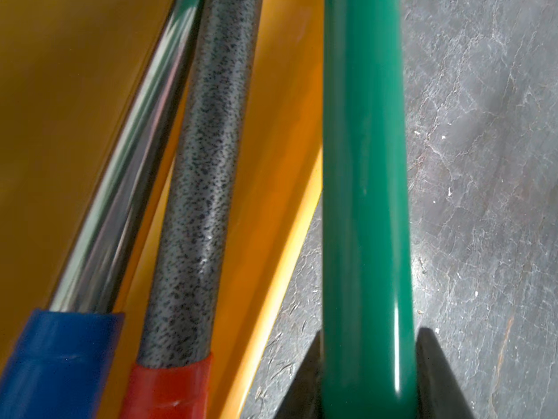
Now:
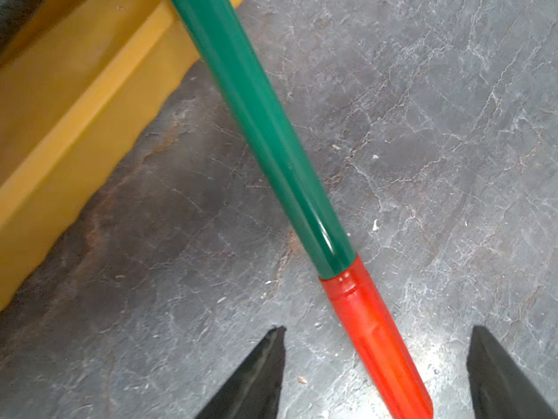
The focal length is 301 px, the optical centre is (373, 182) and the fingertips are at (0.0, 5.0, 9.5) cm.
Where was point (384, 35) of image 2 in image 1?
[437, 28]
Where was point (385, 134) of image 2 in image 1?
[447, 118]
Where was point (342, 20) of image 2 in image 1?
[406, 15]
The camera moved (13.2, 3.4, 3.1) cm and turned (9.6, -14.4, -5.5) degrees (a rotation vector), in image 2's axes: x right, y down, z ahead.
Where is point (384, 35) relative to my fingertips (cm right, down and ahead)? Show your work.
Match in image 1: (437, 28)
Lens distortion: small
With the camera's turn undone = (437, 28) rotated by (-9.6, 14.4, 5.5) degrees = (528, 87)
Disparity in x = 528 - 384 = 144 px
Pixels from centre = 528 - 373 = 155 px
Depth = (focal length × move right - pixels from centre × move ahead) / disparity = (301 × 13.2 - 155 × 3.1) / 144 = (3973.2 - 480.5) / 144 = 3492.7 / 144 = 24.3 cm
Right of the camera ≈ 0.9 cm
Down from the camera ≈ -11.1 cm
Offset = (right, down, depth) - fingertips = (0.9, -11.1, 24.3) - (0.0, 5.0, 9.5) = (0.9, -16.1, 14.8) cm
Is that point where the fingertips would close? no
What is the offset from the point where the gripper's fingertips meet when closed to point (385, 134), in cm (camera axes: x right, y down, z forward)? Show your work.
Match in image 1: (447, 118)
Lens distortion: small
With the camera's turn undone = (447, 118) rotated by (-9.6, 14.4, 5.5) degrees = (536, 177)
Disparity in x = 536 - 385 = 151 px
Pixels from centre = 536 - 373 = 163 px
Depth = (focal length × move right - pixels from centre × move ahead) / disparity = (301 × 13.2 - 163 × 3.1) / 151 = (3973.2 - 505.3) / 151 = 3467.9 / 151 = 23.0 cm
Right of the camera ≈ 0.9 cm
Down from the camera ≈ -3.4 cm
Offset = (right, down, depth) - fingertips = (0.9, -3.4, 23.0) - (0.0, 5.0, 9.5) = (0.9, -8.4, 13.5) cm
Is that point where the fingertips would close? no
